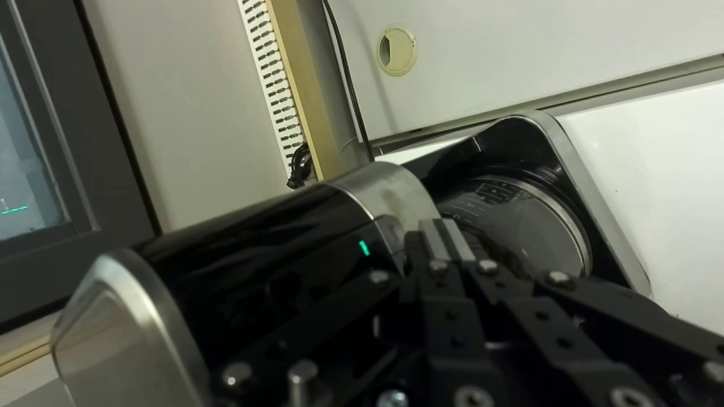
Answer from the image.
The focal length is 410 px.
Operator: From where the camera sits, does the spot at pixel (402, 211) lie nearer than the spot at pixel (572, 200)? Answer yes or no.
Robot: yes
Operator: What's the depth of the spot at pixel (112, 372) in this frame?
Robot: approximately 155 mm
Operator: Could you check which is nearer to the camera, the spot at pixel (372, 111) or the spot at pixel (107, 290)?
Robot: the spot at pixel (107, 290)
Operator: From the camera, how far is the spot at pixel (655, 364)?
Robot: approximately 101 mm
Operator: 200 mm: is the spot at pixel (671, 381) farther than that from the camera? Answer yes or no.
Robot: no
Operator: Next, the distance between the spot at pixel (671, 381) and the spot at pixel (372, 111).
Robot: approximately 570 mm
